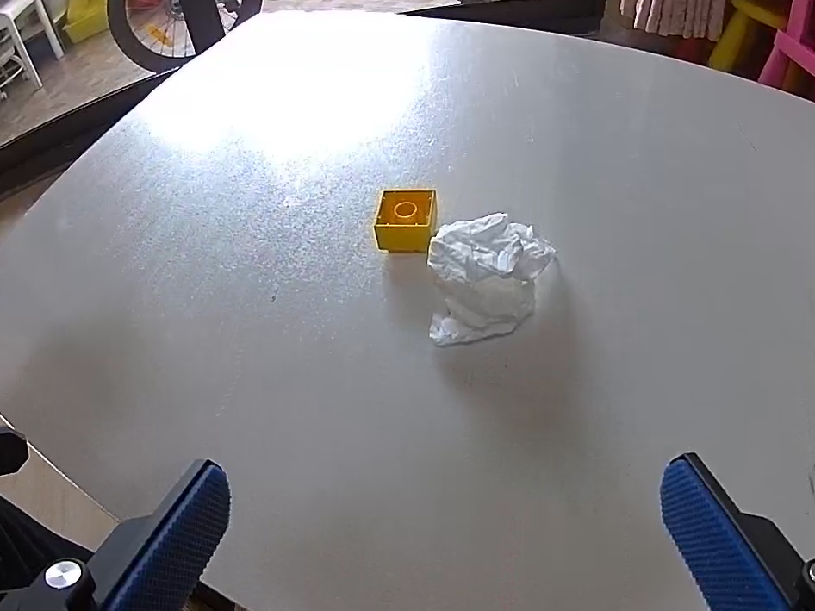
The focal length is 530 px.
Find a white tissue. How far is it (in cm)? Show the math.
Location: (487, 261)
Edge pixels: (490, 215), (493, 335)
Size in the image = sqrt((493 - 490)**2 + (335 - 215)**2) = 120 px
Real size ~ 6.2 cm
Distance = focal length * real size / size in the image = 530 * 6.2 / 120 = 27.4 cm
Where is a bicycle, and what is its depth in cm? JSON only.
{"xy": [147, 24], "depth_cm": 129.2}
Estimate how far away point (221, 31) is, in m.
1.145
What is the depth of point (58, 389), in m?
0.261
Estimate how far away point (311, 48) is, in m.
0.490
